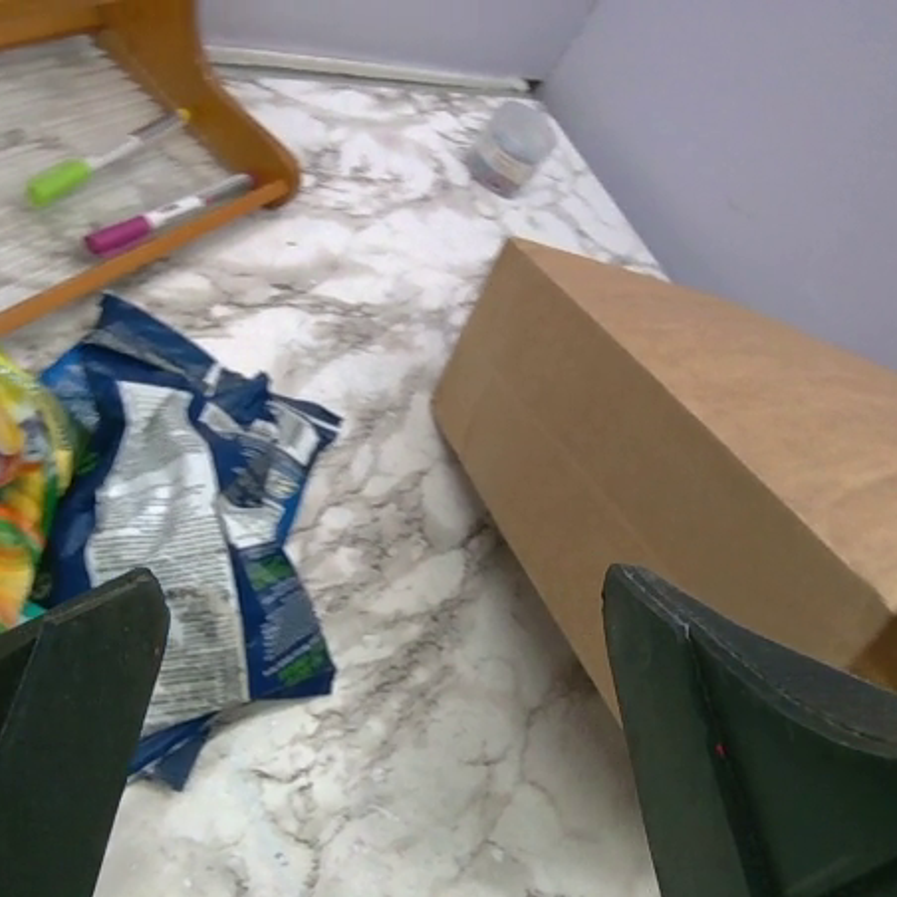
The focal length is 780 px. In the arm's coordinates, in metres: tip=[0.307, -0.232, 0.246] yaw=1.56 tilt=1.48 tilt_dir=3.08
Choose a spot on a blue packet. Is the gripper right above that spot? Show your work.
Blue packet: at (199, 457)
Going straight down, the gripper lands at: (140, 814)
Offset right in the picture ≈ -0.014 m, ignoring height (the point only appears right of the landing spot because of the viewpoint)
Offset up in the picture ≈ 0.126 m
Picture right, in the arm's axes = (cos(yaw), sin(yaw)) = (cos(1.56), sin(1.56)) = (0.011, 1.000)
Picture up, in the arm's axes = (-sin(yaw), cos(yaw)) = (-1.000, 0.011)
Move = offset right * picture right + offset up * picture up = -0.014 * (0.011, 1.000) + 0.126 * (-1.000, 0.011) = (-0.126, -0.013) m
Goal = tip + move = (0.307, -0.232) + (-0.126, -0.013) = (0.181, -0.245) m
Distance to move = sqrt((-0.126)^2 + (-0.013)^2) = 0.127 m
Lined up (within 0.02 m)? 0.127 >= 0.02, so no
